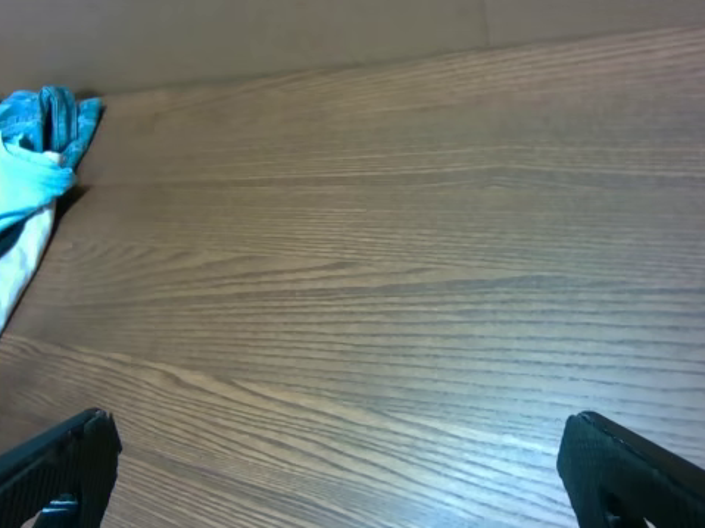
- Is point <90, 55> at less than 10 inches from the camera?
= no
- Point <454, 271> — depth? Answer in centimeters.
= 38.8
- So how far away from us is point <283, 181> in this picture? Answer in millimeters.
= 502
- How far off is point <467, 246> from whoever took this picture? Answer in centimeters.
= 39.5
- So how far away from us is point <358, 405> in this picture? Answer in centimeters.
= 36.2
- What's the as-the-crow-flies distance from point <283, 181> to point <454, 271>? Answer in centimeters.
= 21.3
